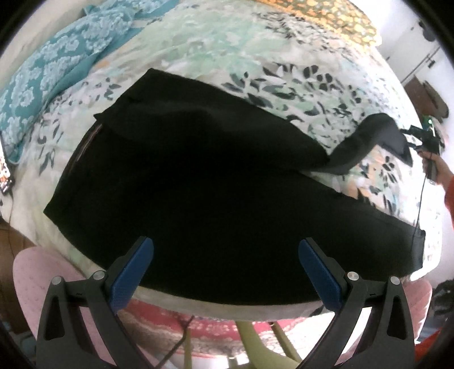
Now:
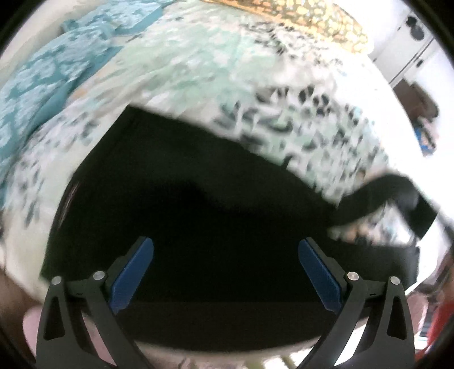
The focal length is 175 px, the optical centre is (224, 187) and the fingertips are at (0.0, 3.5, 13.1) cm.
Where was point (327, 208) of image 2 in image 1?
[325, 159]
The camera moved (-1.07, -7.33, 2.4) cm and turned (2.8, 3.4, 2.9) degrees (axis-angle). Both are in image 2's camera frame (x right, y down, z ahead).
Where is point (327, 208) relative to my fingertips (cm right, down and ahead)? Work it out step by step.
Same point in image 1: (325, 159)
Lens distortion: too large to triangulate
Depth by eye ≈ 27.1 cm
Right of the camera ≈ 18.2 cm
Down from the camera ≈ 3.8 cm
Offset = (right, down, depth) − fingertips = (18.2, 3.8, 27.1) − (0.0, 3.5, 13.1) = (18.2, 0.3, 14.0) cm
Between the fingers? no
